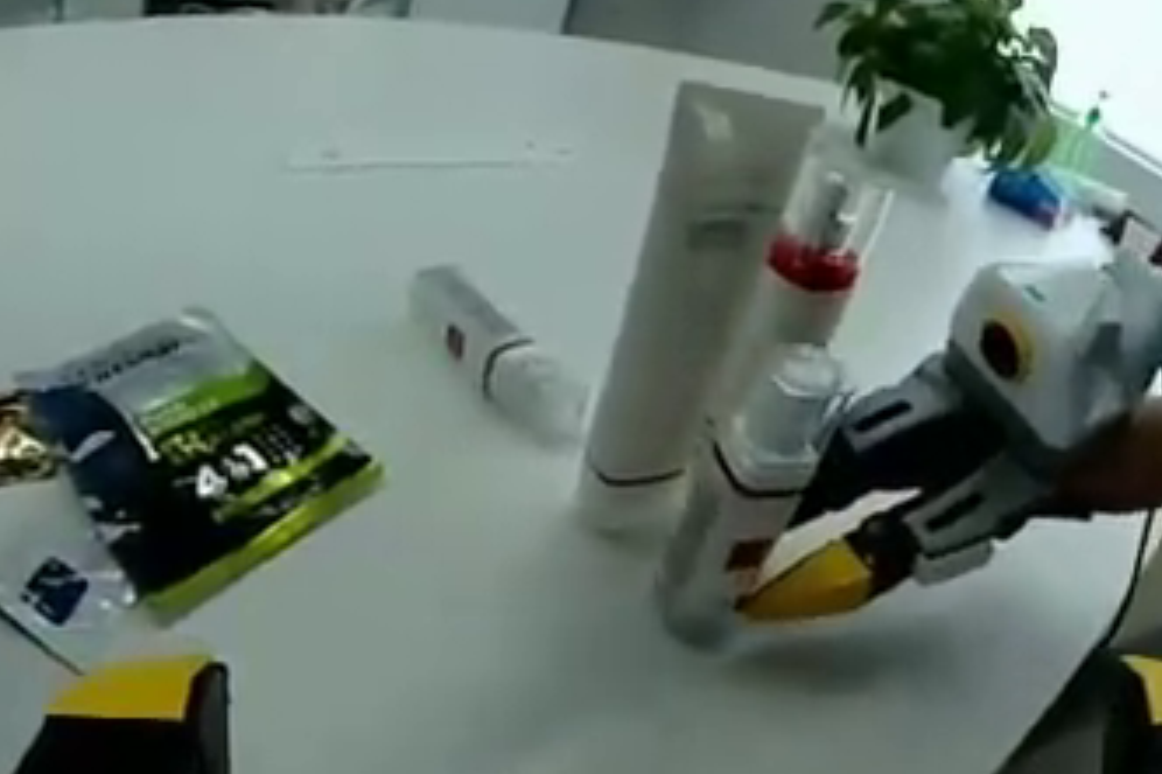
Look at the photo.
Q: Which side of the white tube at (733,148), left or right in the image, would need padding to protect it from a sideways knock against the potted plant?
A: right
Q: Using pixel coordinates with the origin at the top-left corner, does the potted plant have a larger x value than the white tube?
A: yes
